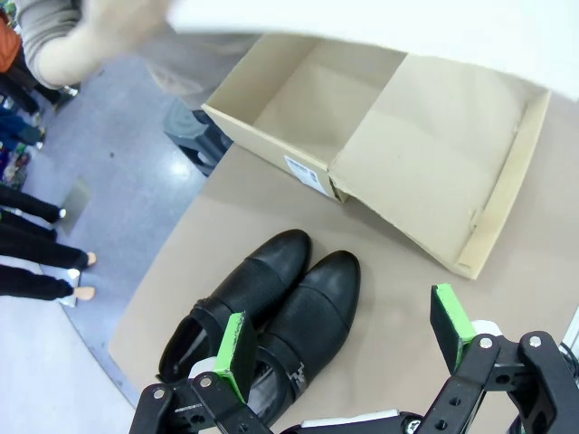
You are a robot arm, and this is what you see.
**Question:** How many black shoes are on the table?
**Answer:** There are two black shoes on the table.

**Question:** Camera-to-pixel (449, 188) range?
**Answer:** 15.1 inches

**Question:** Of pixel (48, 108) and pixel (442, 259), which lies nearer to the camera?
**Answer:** Pixel (442, 259)

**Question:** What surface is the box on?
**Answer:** It is on a plain tan tabletop.

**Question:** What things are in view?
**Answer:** Black shoes, an open cardboard box, a gripper with green pads, a table, a stool and people.

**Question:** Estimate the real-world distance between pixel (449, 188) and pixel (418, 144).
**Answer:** 2.8 inches

